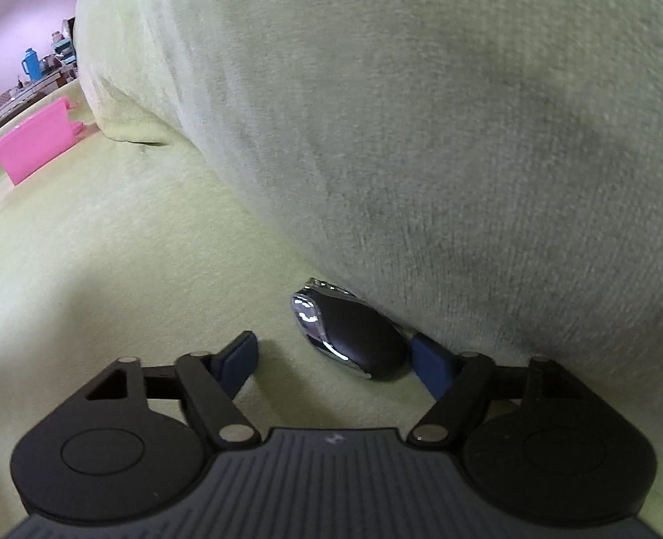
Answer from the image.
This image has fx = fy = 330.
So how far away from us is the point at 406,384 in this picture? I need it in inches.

roughly 5.9 inches

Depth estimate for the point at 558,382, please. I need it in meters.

roughly 0.073 meters

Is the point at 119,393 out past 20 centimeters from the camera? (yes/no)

no

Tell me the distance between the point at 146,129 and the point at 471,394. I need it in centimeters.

roughly 55.1 centimeters

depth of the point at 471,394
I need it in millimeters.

roughly 72 millimeters

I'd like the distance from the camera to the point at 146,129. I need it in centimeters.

roughly 43.6 centimeters

